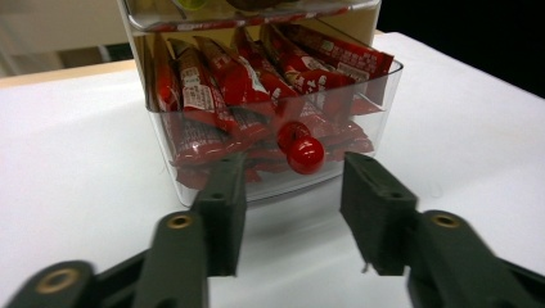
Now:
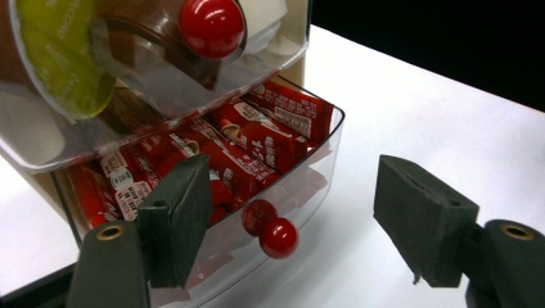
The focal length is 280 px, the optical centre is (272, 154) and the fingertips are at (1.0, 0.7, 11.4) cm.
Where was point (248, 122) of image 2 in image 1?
[310, 70]
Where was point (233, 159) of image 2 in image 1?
[286, 87]
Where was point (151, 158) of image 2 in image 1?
[218, 75]
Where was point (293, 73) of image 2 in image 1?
[362, 33]
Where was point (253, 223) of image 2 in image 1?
[285, 141]
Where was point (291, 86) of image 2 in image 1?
[358, 44]
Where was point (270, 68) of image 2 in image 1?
[339, 5]
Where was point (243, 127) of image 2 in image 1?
[303, 72]
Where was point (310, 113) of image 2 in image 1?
[370, 67]
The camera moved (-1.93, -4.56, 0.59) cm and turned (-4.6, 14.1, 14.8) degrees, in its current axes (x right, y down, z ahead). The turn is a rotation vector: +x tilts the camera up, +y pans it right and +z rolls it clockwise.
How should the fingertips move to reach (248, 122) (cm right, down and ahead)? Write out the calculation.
Match in image 1: (310, 70)
Lens distortion: small
Without the rotation = (310, 70) rotated by (4.6, -14.1, -14.8) degrees = (215, 46)
Parallax in y = 46 - 122 = -76 px
Pixels from centre = 46 - 154 = -108 px
Depth = (focal length * move down - pixels from centre * move ahead) / parallax = (280 * (-4.56) - (-108) * 0.59) / (-76) = (-1276.8 - (-63.72)) / (-76) = -1213.08 / (-76) = 16.0 cm
Right of the camera = (x - centre x) * depth / focal length = (248 - 272) * 16.0 / 280 = -1.4 cm
Down from the camera = (y - centre y) * depth / focal length = (122 - 154) * 16.0 / 280 = -1.8 cm
Offset = (right, down, depth) - fingertips = (-1.4, -1.8, 16.0) - (1.0, 0.7, 11.4) = (-2.4, -2.5, 4.6) cm
If I closed now, would that point be between the fingertips? no
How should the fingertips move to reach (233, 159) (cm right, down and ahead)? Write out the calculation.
Match in image 1: (286, 87)
Lens distortion: small
Without the rotation = (286, 87) rotated by (4.6, -14.1, -14.8) degrees = (195, 68)
Parallax in y = 68 - 159 = -91 px
Pixels from centre = 68 - 154 = -86 px
Depth = (focal length * move down - pixels from centre * move ahead) / parallax = (280 * (-4.56) - (-86) * 0.59) / (-91) = (-1276.8 - (-50.74)) / (-91) = -1226.06 / (-91) = 13.5 cm
Right of the camera = (x - centre x) * depth / focal length = (233 - 272) * 13.5 / 280 = -1.9 cm
Down from the camera = (y - centre y) * depth / focal length = (159 - 154) * 13.5 / 280 = 0.2 cm
Offset = (right, down, depth) - fingertips = (-1.9, 0.2, 13.5) - (1.0, 0.7, 11.4) = (-2.9, -0.5, 2.1) cm
If I closed now, would that point be between the fingertips? no
